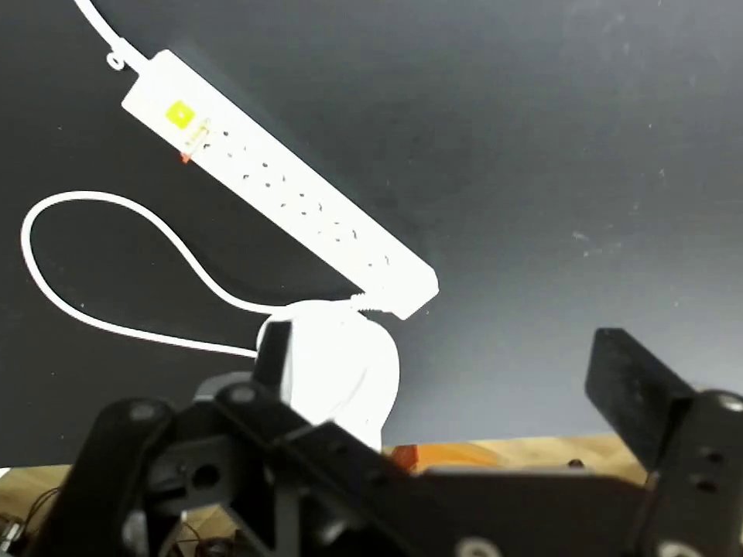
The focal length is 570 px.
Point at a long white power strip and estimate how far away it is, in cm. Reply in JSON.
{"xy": [172, 99], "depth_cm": 45.5}
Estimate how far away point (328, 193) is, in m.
0.520
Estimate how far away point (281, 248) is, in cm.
57.2
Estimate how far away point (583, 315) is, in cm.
61.6
